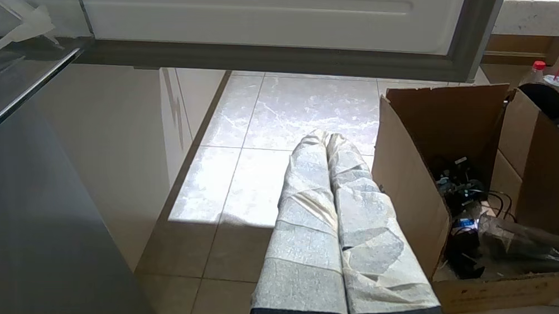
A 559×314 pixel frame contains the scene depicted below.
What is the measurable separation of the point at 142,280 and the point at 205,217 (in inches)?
11.40

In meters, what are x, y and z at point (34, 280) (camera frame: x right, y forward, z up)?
(-0.352, 0.534, -0.178)

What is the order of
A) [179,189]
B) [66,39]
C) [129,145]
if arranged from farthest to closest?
1. [179,189]
2. [129,145]
3. [66,39]

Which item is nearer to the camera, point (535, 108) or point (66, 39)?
point (66, 39)

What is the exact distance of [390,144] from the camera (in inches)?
40.52

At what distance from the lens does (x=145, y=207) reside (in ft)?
3.64

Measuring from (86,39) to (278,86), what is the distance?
1688 mm

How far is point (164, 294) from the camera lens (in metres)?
1.06

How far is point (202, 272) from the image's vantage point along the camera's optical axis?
111.6 cm

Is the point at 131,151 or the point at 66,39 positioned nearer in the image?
the point at 66,39

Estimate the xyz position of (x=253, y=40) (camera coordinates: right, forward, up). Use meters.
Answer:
(-0.024, 0.342, 0.108)

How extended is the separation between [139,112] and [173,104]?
27.3 centimetres

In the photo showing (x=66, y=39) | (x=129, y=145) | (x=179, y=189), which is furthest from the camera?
(x=179, y=189)

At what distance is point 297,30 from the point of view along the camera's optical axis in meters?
0.33

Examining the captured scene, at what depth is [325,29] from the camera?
0.33 meters

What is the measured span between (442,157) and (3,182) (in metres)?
1.19

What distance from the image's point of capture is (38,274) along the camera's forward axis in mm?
540

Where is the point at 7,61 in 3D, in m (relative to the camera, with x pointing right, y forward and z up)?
(-0.224, 0.311, 0.078)

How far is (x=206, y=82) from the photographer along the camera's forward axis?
1.67m

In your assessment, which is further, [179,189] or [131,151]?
[179,189]

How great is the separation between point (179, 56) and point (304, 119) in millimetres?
1406

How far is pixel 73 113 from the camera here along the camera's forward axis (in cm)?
73.5

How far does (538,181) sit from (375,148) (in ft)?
1.52
